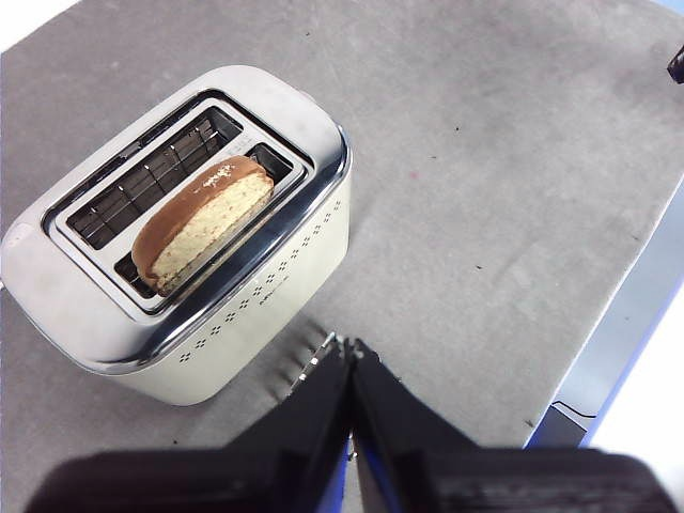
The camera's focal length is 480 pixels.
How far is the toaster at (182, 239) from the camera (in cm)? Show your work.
Real size ~ 25.2 cm
Edge pixels: (66, 356), (317, 105)
Size in pixels = sqrt((317 - 66)**2 + (356 - 105)**2) = 355 px
Distance from the camera = focal length * real size / size in pixels = 480 * 25.2 / 355 = 34.1 cm
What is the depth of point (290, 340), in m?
0.491
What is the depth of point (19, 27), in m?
0.641
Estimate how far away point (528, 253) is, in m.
0.534
